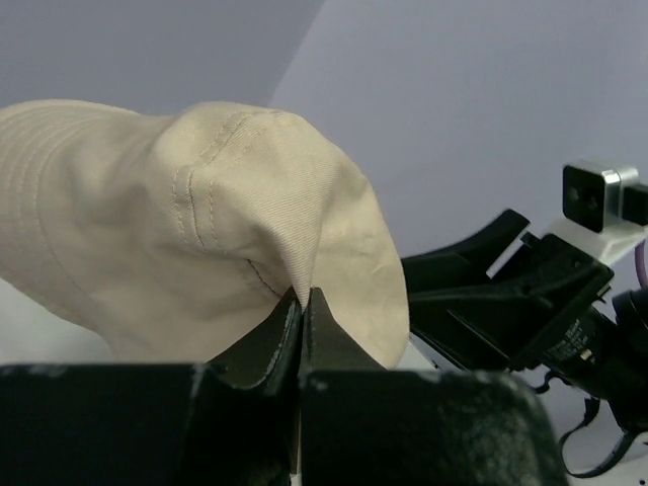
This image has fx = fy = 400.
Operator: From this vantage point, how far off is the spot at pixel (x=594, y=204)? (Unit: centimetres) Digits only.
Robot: 25
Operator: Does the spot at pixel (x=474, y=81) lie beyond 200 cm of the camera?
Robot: no
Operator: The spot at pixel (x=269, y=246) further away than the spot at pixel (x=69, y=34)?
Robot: no
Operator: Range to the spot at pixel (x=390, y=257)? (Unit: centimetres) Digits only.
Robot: 19
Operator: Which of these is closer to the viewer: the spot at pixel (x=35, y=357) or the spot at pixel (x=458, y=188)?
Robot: spot at pixel (x=35, y=357)
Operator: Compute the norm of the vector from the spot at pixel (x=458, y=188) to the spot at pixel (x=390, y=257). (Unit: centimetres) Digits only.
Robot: 61
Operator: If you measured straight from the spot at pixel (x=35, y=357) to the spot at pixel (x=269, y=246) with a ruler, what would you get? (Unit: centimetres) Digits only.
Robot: 48
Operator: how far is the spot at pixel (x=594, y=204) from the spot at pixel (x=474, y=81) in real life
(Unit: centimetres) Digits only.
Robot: 48
